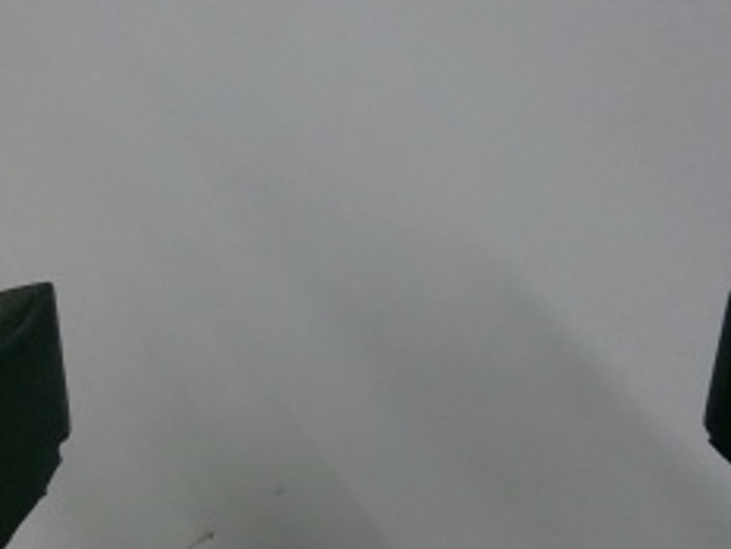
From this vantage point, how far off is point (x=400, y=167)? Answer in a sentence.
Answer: Point (x=400, y=167) appears at a camera distance of 199 mm.
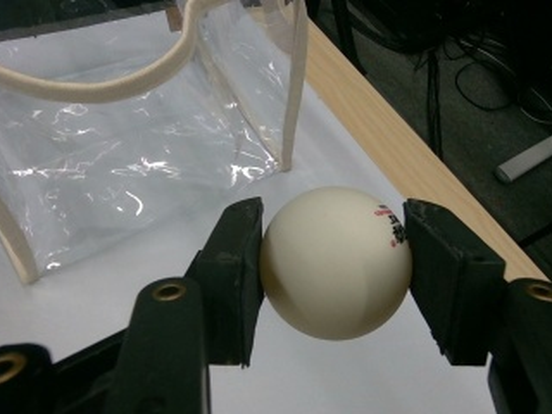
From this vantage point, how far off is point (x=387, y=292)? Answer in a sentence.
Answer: Point (x=387, y=292) appears at a camera distance of 87 mm.
